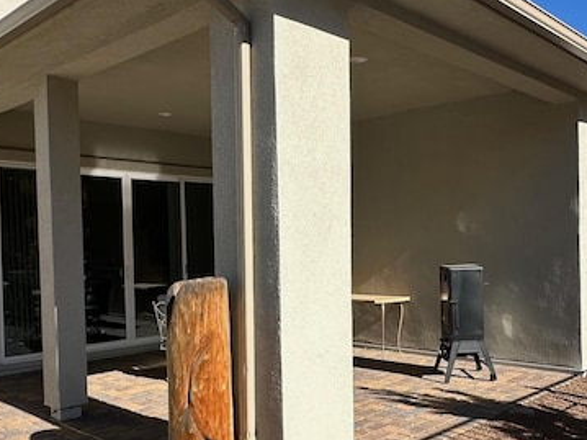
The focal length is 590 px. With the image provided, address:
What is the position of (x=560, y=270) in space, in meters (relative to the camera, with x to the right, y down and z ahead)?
(3.00, 0.57, 6.51)

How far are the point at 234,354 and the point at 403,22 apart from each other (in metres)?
2.62

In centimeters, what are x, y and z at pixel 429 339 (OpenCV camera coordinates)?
(179, 157, 762)

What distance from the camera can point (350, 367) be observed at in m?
3.73

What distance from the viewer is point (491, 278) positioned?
7.08 m

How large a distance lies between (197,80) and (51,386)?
3228 mm

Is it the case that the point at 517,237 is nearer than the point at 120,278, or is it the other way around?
the point at 517,237

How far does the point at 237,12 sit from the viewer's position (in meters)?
3.51

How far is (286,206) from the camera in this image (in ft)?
11.2

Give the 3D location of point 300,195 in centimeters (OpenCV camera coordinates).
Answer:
(4, -14, 349)

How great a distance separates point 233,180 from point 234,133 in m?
0.28

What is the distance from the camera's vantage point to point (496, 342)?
7.10m

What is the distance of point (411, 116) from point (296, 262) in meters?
4.95

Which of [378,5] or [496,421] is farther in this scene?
[496,421]

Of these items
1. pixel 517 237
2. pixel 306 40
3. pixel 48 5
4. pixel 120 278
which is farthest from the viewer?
pixel 120 278

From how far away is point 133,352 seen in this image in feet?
28.0

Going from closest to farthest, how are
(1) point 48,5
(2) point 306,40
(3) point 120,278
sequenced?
(2) point 306,40, (1) point 48,5, (3) point 120,278

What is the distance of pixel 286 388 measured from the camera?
3.35 meters

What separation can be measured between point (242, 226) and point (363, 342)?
210 inches

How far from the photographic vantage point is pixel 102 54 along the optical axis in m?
4.85

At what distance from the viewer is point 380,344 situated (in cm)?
820

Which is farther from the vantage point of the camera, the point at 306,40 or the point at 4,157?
the point at 4,157

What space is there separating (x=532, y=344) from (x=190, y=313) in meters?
4.96
